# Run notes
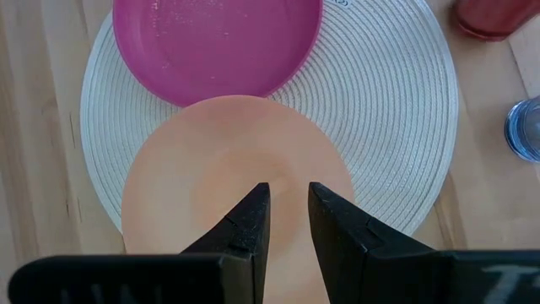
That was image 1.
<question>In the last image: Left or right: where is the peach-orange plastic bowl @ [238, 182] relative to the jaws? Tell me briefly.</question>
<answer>My answer: left.</answer>
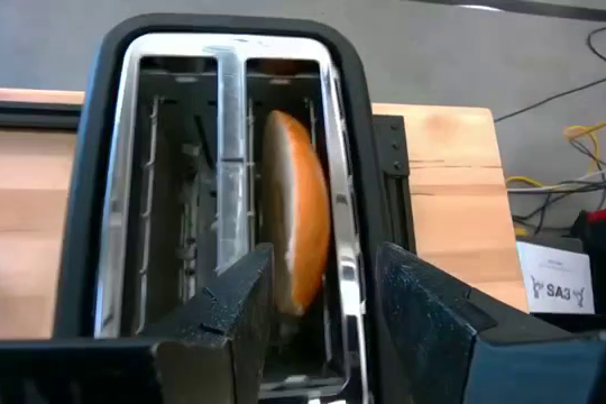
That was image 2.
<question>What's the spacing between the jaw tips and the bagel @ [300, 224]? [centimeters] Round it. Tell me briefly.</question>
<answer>Close to 5 cm.</answer>
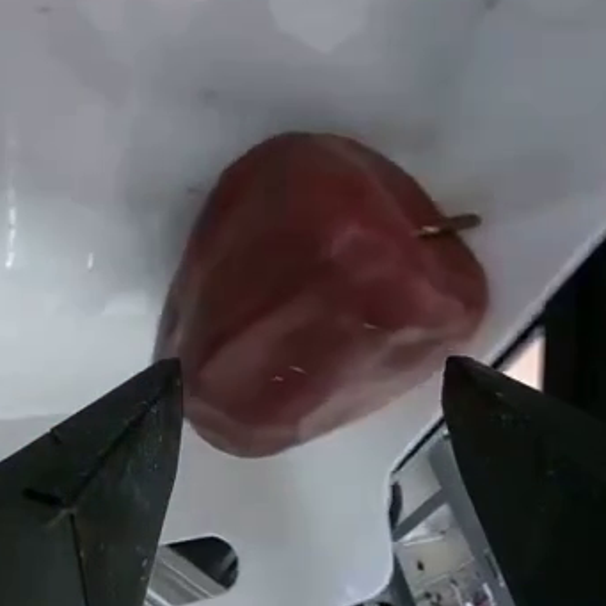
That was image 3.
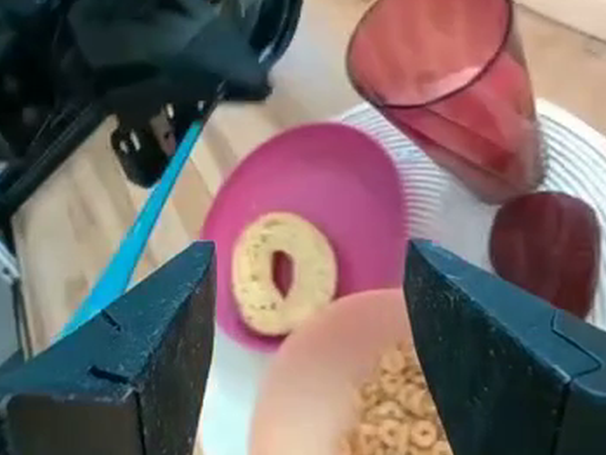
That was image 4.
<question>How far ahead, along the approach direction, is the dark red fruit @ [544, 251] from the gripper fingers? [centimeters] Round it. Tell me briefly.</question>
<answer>About 19 cm, forward only.</answer>
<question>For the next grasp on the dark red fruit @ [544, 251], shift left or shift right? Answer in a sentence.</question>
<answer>It's right for the dark red fruit @ [544, 251].</answer>
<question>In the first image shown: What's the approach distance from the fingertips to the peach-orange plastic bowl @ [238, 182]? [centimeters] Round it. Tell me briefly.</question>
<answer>13 cm more.</answer>
